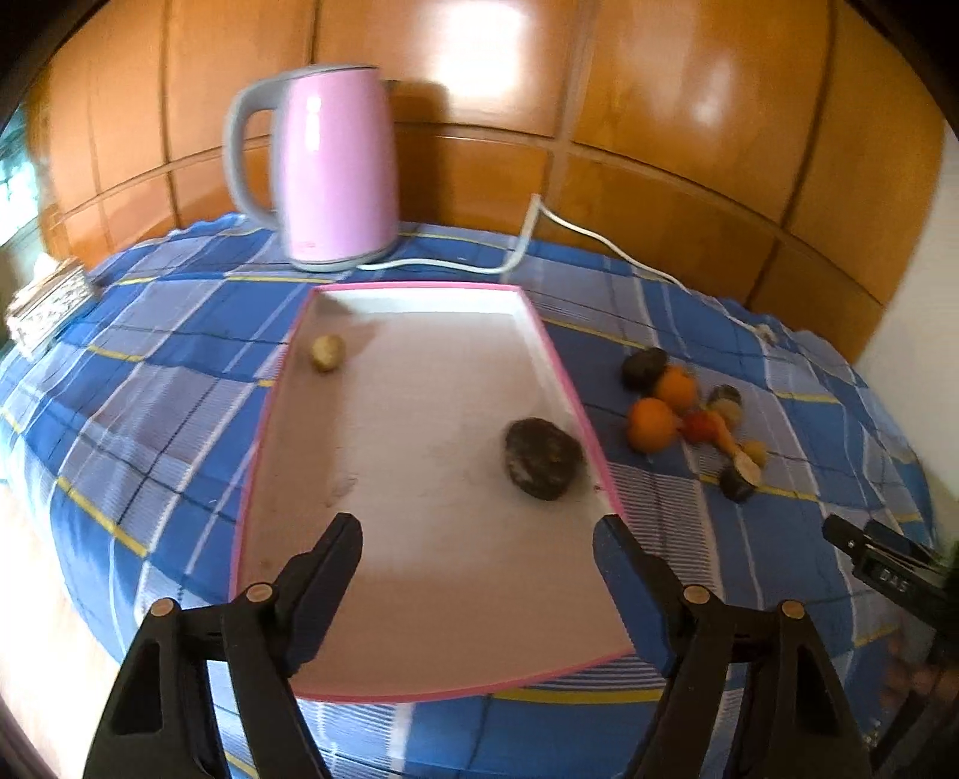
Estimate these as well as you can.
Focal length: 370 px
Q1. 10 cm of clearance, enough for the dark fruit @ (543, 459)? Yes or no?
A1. yes

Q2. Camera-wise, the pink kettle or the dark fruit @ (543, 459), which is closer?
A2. Pretty sure it's the dark fruit.

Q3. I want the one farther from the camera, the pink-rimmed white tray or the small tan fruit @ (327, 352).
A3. That would be the small tan fruit.

